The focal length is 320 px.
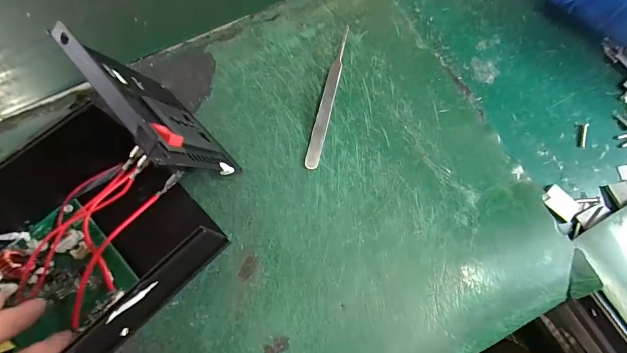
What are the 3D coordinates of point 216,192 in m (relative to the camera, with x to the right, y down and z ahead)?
(-0.068, 0.011, 0.224)

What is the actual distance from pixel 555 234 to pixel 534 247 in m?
0.02

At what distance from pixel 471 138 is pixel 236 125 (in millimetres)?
176

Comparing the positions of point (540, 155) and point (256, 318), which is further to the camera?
point (540, 155)

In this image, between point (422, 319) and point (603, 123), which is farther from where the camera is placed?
point (603, 123)

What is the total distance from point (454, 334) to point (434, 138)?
133mm

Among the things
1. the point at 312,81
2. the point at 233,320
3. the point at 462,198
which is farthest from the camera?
the point at 312,81

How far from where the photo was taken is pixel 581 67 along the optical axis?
0.26 m

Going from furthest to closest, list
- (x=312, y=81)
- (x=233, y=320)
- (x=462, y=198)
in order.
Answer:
(x=312, y=81), (x=462, y=198), (x=233, y=320)

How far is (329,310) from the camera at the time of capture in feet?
0.67

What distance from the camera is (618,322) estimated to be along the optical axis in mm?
199

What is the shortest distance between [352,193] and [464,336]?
11.5cm

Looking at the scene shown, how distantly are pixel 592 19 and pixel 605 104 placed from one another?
73 millimetres

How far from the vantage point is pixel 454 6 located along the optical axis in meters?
0.27

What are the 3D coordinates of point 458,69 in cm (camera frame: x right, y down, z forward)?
(11.7, -8.6, 25.6)

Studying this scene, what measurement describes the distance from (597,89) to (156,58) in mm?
354

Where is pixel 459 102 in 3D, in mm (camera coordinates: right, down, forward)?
(113, -57, 246)

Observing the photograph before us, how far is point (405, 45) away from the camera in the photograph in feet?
0.85

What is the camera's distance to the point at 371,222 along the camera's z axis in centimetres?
21.9

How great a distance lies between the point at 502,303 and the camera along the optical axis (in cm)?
20.4

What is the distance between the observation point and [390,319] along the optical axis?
7.93 inches

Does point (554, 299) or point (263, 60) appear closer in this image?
point (554, 299)

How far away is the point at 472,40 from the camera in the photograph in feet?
0.87
